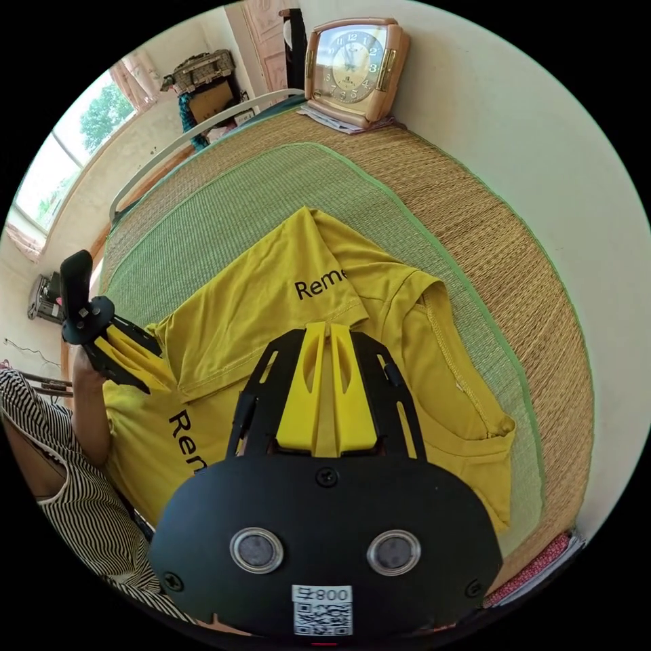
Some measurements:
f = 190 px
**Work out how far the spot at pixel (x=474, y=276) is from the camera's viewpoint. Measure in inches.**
Along the camera's viewing axis, the spot at pixel (x=474, y=276) is 9.8 in out.

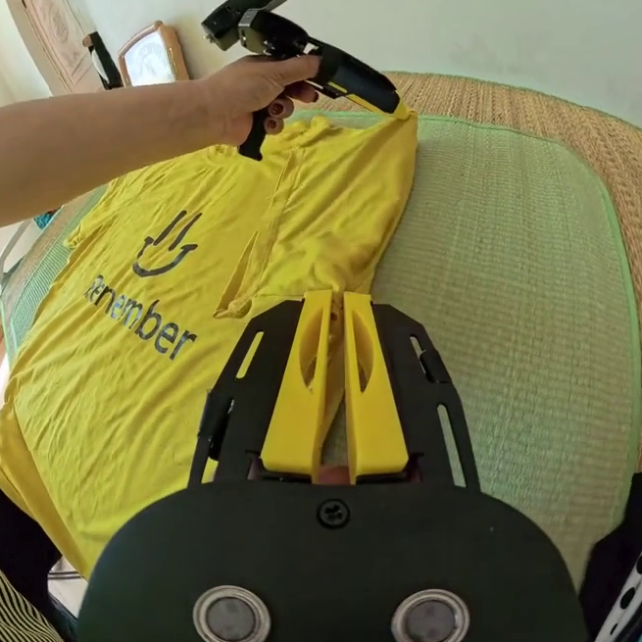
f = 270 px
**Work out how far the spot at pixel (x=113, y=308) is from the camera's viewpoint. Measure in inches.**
Along the camera's viewing axis, the spot at pixel (x=113, y=308) is 13.1 in out.

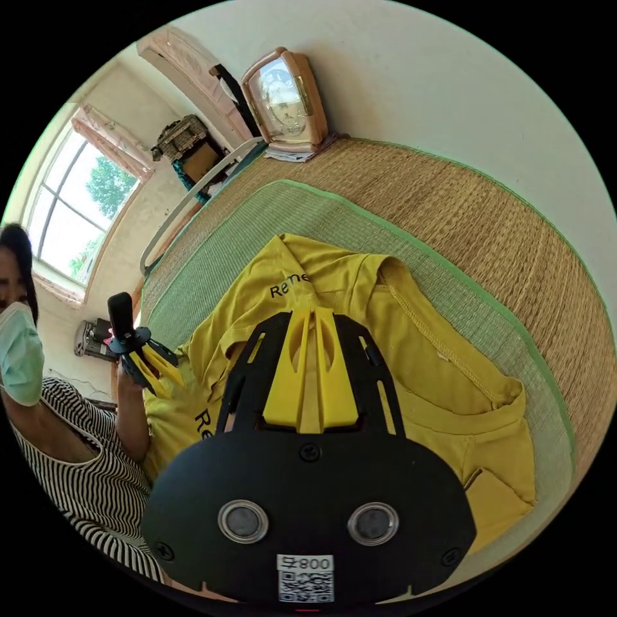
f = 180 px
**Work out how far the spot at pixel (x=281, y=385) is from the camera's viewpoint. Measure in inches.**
Along the camera's viewing axis, the spot at pixel (x=281, y=385) is 2.7 in out.

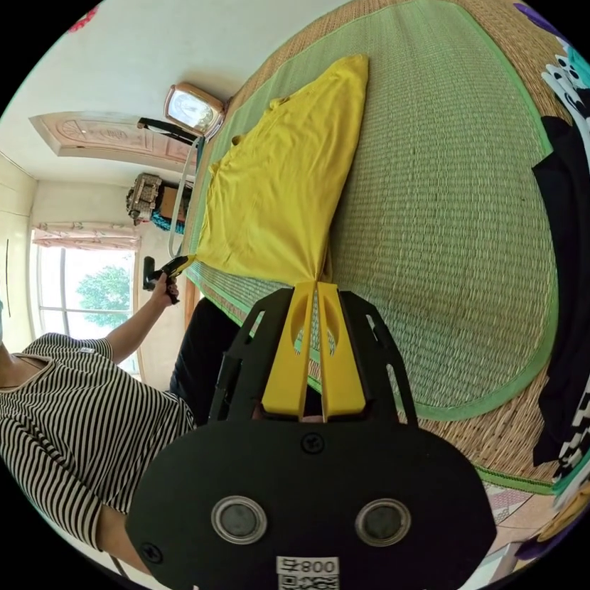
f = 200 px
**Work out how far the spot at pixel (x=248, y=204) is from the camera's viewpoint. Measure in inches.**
Along the camera's viewing axis, the spot at pixel (x=248, y=204) is 16.0 in out.

